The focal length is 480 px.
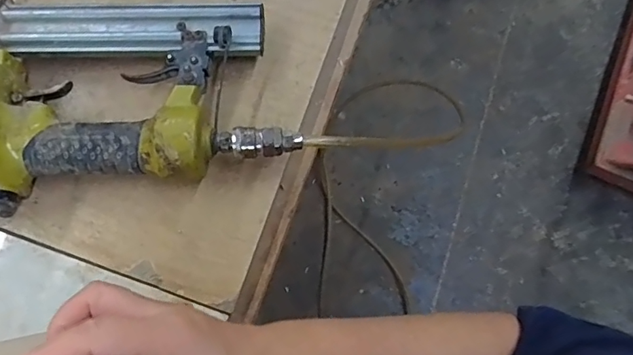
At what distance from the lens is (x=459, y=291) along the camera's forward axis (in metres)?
0.996

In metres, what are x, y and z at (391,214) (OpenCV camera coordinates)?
(0.156, 0.078, 1.032)

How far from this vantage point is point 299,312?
98.0 cm

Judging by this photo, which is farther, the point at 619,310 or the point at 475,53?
the point at 475,53

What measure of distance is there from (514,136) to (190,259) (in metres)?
0.889

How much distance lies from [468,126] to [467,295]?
36.0 centimetres

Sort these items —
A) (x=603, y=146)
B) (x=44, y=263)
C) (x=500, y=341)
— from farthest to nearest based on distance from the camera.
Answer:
(x=603, y=146)
(x=44, y=263)
(x=500, y=341)

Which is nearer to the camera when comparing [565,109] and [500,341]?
[500,341]

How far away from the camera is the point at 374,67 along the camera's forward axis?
1.100 metres

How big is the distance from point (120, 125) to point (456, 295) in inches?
32.95

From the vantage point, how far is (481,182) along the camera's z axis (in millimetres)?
1040

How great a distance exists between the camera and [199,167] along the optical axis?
0.332 m

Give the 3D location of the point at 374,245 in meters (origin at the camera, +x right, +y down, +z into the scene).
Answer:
(0.119, 0.142, 1.008)

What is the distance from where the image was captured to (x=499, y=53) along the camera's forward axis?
1.106 m

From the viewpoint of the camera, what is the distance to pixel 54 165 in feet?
1.056

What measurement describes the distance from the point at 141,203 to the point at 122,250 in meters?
0.037

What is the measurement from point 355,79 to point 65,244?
836mm

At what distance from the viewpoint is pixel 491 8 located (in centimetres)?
112.3

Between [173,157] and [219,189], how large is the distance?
0.173 feet

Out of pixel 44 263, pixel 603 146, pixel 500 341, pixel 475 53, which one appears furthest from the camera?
pixel 475 53

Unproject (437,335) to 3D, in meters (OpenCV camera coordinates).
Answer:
(0.074, 0.098, 0.303)

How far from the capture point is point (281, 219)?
36.7 centimetres

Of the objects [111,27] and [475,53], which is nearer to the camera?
[111,27]
